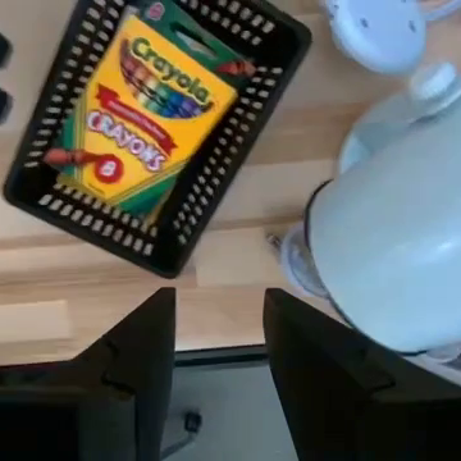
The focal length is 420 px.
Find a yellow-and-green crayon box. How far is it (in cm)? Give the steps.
Pixel: (159, 96)
Endpoints: (91, 193), (200, 27)
Size in the image = √((200 - 91)² + (193 - 27)²) = 199 px
True size ≈ 11.4 cm
Depth = focal length · true size / size in the image = 420 · 11.4 / 199 = 24.1 cm
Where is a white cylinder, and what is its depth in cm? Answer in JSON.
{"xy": [450, 224], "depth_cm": 15.6}
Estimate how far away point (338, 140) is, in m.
0.276
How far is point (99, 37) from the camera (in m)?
0.223
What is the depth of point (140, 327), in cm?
8.0
